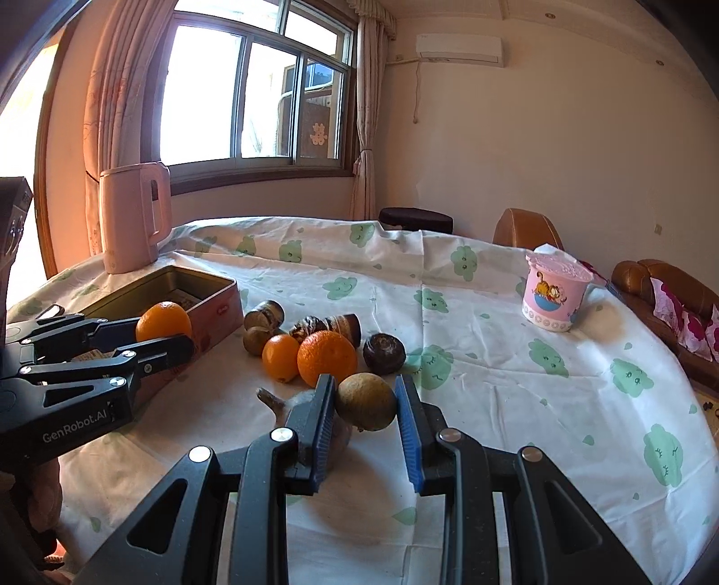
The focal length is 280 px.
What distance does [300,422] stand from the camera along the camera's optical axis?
0.280 ft

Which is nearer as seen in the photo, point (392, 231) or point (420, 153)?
point (392, 231)

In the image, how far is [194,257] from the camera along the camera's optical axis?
0.45 meters

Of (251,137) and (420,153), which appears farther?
(420,153)

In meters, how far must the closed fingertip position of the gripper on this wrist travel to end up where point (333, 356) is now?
0.07

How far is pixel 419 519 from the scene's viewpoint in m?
0.12

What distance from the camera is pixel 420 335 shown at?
281mm

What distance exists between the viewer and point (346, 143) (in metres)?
2.11

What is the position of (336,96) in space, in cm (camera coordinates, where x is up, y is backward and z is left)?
(183.3, -186.9, 21.9)

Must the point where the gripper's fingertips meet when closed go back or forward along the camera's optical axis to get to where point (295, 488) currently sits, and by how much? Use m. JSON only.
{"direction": "back", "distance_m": 0.066}

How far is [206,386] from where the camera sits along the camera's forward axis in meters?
0.20

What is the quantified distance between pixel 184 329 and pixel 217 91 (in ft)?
5.51

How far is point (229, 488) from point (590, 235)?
2682 mm

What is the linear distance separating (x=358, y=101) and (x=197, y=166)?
4.894ft

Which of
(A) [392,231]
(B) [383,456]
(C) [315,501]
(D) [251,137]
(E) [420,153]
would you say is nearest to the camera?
(C) [315,501]

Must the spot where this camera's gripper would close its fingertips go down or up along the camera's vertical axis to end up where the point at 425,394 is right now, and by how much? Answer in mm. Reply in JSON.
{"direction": "down", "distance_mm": 32}

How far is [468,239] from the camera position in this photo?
0.44 meters

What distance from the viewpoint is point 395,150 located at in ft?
7.52

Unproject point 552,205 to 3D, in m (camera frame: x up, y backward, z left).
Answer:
(0.872, -1.809, -1.612)

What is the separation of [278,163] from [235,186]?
44.9 centimetres

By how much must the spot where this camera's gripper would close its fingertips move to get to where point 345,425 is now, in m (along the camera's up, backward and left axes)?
(-0.027, -0.013, 0.010)

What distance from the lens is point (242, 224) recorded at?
48.4cm

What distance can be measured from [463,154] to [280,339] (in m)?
2.46

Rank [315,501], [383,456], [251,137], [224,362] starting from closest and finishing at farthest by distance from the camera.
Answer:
[315,501] → [383,456] → [224,362] → [251,137]

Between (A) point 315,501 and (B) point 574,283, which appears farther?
(B) point 574,283

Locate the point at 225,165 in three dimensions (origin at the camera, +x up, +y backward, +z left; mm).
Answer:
(809, -1273, 767)

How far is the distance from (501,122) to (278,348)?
255.4cm
